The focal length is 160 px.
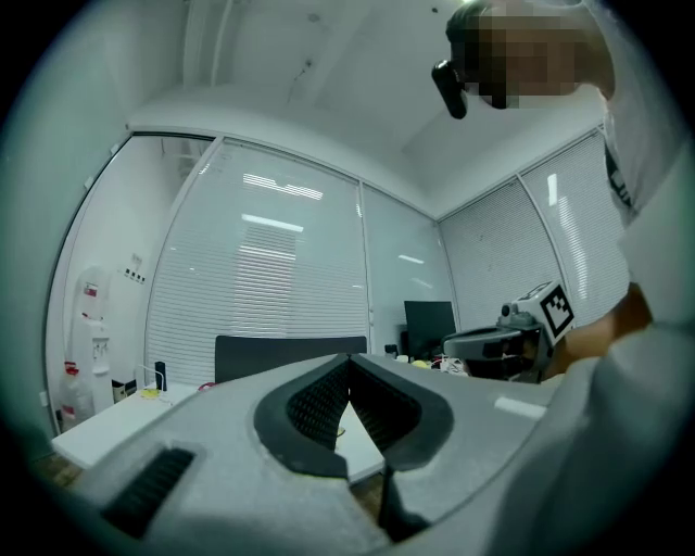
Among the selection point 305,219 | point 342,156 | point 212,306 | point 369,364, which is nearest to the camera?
point 369,364

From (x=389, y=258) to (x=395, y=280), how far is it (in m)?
0.191

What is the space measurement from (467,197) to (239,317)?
8.245 feet

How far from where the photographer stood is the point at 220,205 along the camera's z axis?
2.585 feet

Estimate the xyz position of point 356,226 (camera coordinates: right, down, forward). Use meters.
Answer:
(0.080, -0.384, 1.265)

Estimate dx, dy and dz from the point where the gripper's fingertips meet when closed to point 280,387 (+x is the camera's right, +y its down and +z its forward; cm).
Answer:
(-3.5, -0.6, -5.2)

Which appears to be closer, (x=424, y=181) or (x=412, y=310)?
(x=412, y=310)

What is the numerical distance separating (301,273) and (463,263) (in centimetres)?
181.6

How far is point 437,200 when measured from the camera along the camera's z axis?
81.11 inches

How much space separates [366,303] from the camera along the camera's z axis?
43.02 inches

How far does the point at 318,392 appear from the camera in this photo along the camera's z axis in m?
0.068

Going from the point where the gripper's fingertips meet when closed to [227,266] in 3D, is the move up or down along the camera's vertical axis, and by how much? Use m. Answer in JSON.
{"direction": "up", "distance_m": 0.096}

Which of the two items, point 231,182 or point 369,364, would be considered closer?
point 369,364

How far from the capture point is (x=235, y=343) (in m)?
0.633

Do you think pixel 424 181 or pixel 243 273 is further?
pixel 424 181

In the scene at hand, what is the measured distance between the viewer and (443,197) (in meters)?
1.960

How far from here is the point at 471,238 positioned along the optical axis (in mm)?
1619

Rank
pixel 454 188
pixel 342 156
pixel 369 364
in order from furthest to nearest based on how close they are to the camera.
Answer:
pixel 454 188, pixel 342 156, pixel 369 364

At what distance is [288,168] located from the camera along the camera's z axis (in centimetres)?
110.6

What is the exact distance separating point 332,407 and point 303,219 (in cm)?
109.7

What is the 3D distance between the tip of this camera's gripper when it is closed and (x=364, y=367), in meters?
0.026

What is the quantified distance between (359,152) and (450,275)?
1.828 metres

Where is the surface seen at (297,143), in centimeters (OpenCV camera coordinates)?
(-44.6, -118.4, 121.4)

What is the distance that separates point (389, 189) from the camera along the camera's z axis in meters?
1.687

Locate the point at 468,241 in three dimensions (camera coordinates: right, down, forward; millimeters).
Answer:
(1434, -392, 1652)

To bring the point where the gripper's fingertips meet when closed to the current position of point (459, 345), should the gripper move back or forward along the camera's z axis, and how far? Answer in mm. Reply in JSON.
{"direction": "forward", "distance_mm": 65}

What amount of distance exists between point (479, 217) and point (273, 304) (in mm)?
2202
